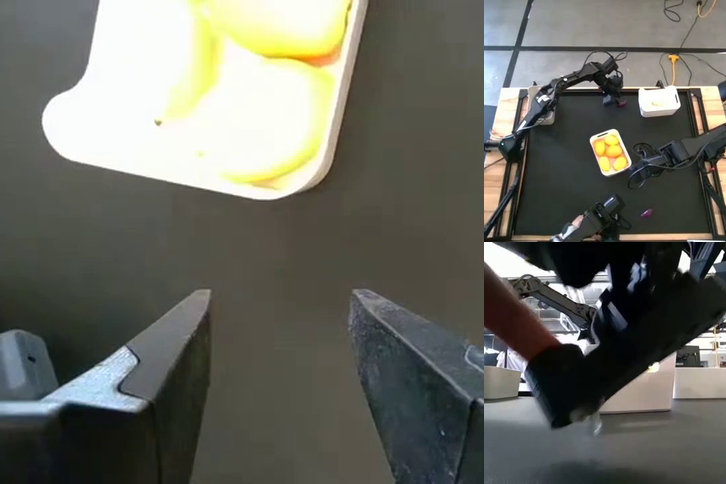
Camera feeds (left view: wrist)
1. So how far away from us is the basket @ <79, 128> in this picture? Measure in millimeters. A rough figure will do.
219 millimetres
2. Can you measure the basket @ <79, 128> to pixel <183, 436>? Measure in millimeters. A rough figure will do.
182 millimetres
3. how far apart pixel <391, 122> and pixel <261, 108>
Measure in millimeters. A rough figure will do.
73 millimetres
